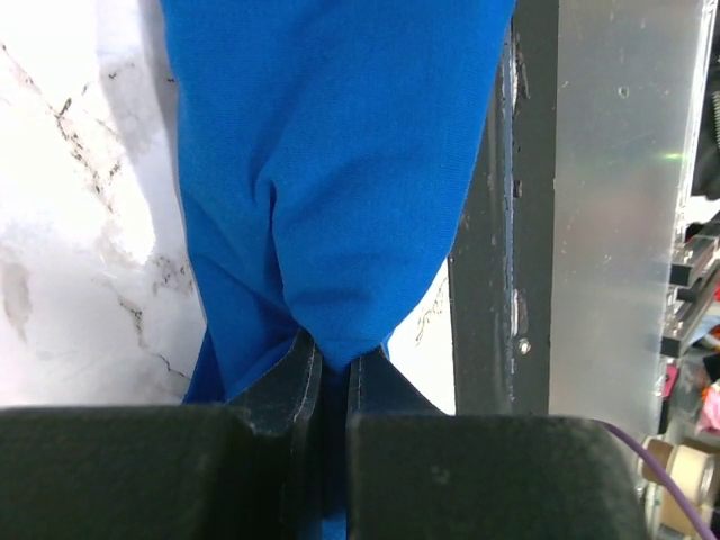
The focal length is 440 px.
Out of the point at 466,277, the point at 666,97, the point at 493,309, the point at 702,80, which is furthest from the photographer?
the point at 702,80

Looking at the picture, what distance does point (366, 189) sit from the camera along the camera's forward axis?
10.2cm

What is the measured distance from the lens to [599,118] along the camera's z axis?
35.3 cm

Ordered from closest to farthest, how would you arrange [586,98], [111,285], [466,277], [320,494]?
[320,494] < [111,285] < [466,277] < [586,98]

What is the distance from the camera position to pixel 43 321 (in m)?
0.117

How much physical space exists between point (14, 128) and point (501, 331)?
0.272m

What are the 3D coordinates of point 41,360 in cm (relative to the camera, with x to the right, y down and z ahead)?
(-8.7, 2.3, 11.8)

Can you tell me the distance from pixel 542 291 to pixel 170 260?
0.906ft

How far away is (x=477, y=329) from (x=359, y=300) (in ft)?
0.614

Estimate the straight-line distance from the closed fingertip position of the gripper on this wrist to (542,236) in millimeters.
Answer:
219

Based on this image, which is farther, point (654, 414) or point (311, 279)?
point (654, 414)

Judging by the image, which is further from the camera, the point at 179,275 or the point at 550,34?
the point at 550,34

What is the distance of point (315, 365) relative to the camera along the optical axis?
0.336ft

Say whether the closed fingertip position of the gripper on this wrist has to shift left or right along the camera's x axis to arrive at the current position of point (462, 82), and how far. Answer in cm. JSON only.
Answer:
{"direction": "right", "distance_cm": 2.9}

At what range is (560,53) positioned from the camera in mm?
288

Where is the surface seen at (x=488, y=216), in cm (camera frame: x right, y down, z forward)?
(7.6, -3.5, 26.4)

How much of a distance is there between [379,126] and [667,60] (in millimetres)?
508

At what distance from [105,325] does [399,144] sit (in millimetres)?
99

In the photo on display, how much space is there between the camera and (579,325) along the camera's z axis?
0.402 m

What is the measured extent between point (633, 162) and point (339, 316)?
17.52 inches

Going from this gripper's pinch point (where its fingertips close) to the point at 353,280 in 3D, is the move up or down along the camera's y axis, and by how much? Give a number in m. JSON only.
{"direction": "up", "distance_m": 0.017}

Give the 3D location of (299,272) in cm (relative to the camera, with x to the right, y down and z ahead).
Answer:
(-1.6, -0.1, 11.0)

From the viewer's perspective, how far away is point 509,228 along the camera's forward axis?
0.281 meters

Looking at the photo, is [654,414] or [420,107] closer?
[420,107]

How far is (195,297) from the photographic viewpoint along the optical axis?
5.72 inches

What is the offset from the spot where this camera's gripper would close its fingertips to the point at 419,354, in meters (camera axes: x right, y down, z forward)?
(0.037, 0.024, 0.089)

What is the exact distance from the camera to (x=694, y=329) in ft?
2.232
